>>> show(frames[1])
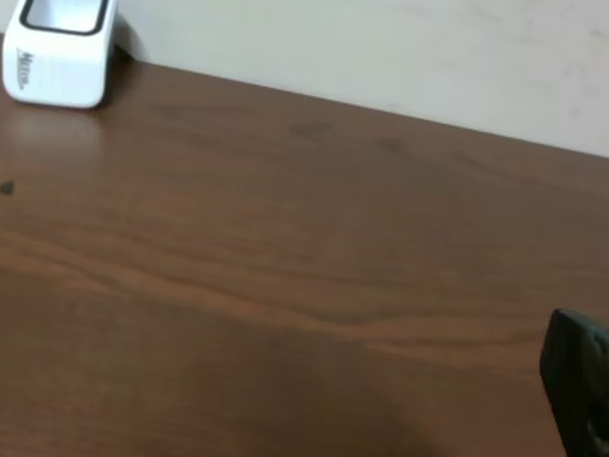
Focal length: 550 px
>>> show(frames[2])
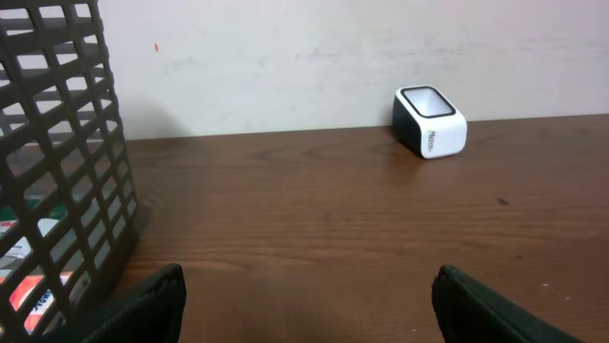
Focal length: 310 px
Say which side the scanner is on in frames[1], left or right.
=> left
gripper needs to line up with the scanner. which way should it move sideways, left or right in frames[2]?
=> right
